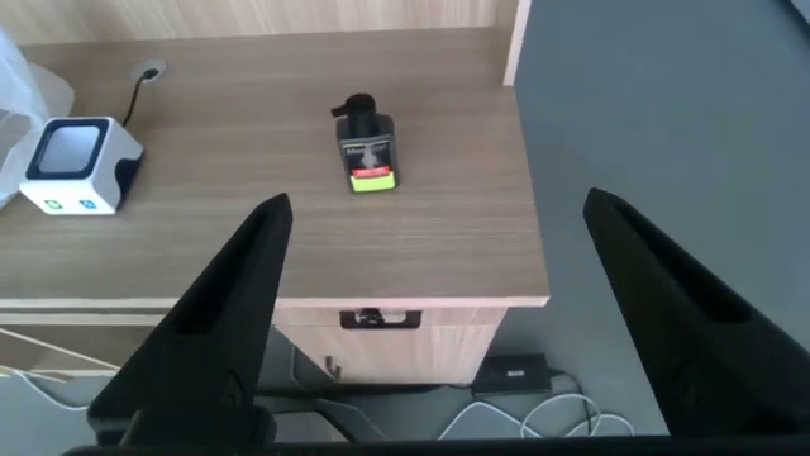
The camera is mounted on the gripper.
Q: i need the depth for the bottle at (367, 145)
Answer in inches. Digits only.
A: 17.4
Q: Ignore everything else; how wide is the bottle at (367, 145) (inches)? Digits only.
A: 2.3
